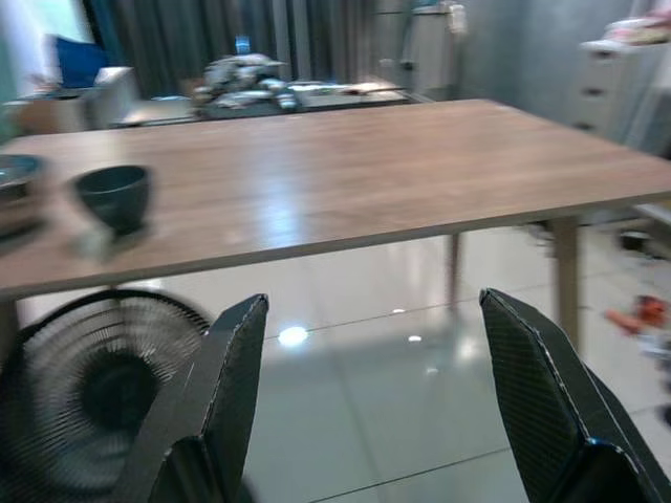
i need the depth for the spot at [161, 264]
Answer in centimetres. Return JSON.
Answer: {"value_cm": 42.5}
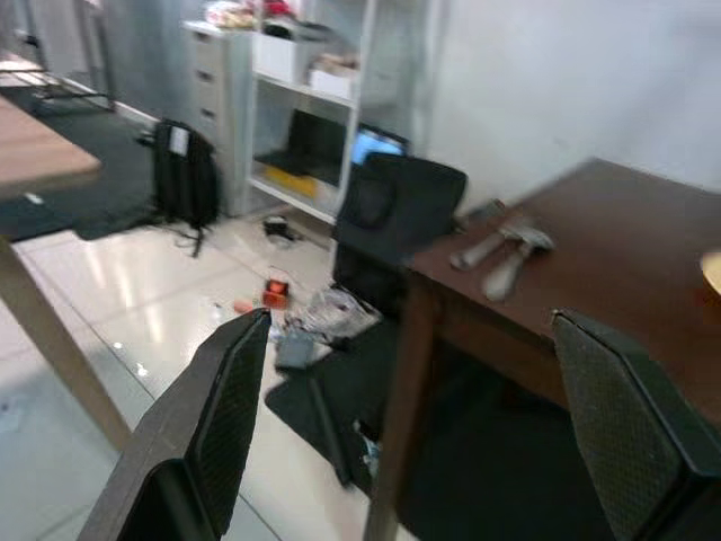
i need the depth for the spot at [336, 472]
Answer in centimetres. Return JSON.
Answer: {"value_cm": 88.8}
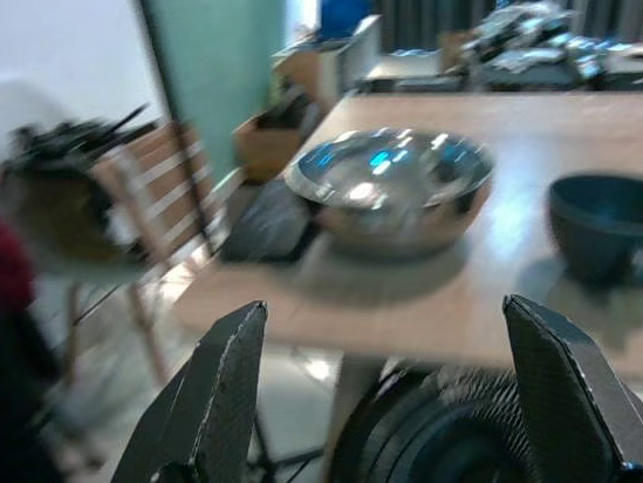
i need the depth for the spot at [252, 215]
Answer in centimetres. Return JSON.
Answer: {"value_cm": 49.6}
